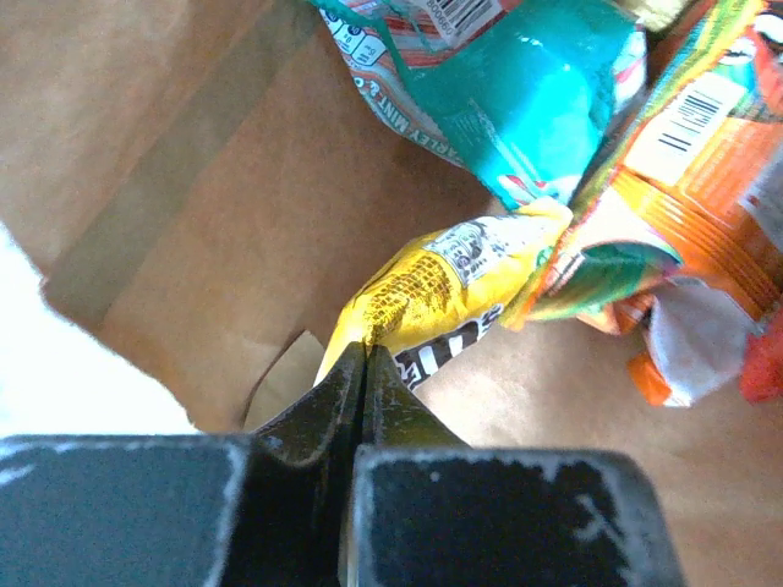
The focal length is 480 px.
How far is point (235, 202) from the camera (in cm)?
26.9
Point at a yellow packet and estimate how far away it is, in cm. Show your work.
Location: (449, 284)
Edge pixels: (401, 251), (480, 335)
Apparent span = √((480 - 401)² + (335 - 251)²) = 115 px
Actual span ≈ 4.1 cm
Depth = focal length × actual span / apparent span = 480 × 4.1 / 115 = 17.1 cm
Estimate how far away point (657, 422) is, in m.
0.278
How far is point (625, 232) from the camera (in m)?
0.174
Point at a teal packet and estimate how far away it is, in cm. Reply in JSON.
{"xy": [509, 88], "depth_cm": 14.9}
